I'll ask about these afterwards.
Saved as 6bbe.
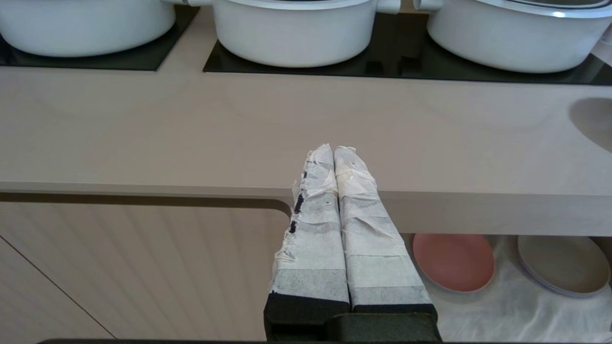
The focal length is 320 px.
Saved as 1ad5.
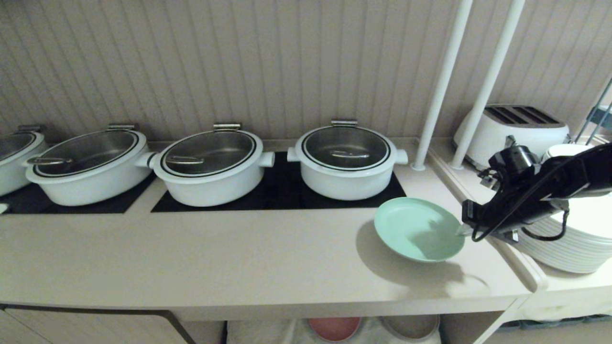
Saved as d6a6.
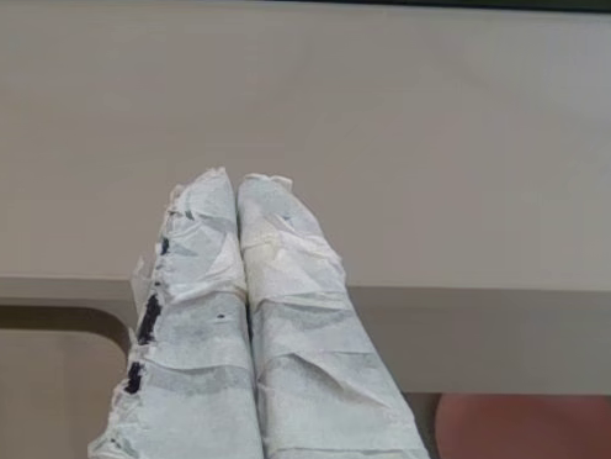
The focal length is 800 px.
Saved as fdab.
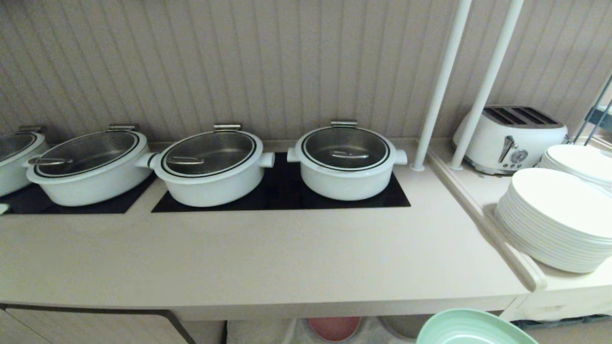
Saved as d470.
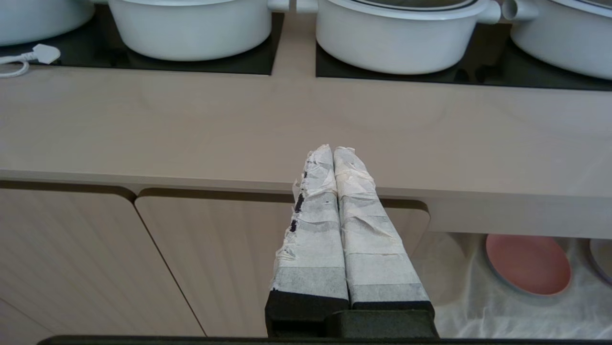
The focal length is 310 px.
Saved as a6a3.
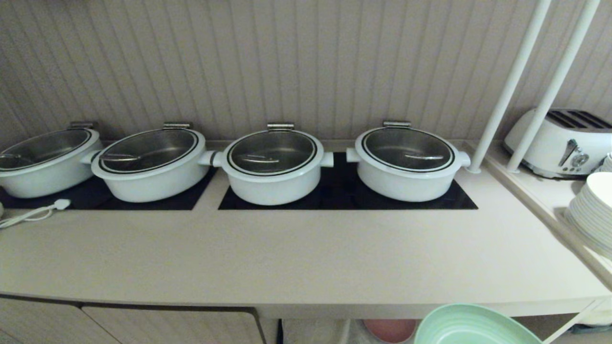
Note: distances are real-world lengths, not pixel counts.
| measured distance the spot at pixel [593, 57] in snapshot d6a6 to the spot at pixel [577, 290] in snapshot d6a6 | 0.22 m |
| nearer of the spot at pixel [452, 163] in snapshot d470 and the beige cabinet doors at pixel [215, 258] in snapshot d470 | The spot at pixel [452, 163] in snapshot d470 |
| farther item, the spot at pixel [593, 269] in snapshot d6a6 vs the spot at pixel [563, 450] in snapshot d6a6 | The spot at pixel [563, 450] in snapshot d6a6 |
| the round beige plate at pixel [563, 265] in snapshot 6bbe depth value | 0.76 m |
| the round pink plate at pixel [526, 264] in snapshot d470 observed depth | 0.78 m |
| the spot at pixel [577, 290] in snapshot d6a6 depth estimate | 0.41 m |
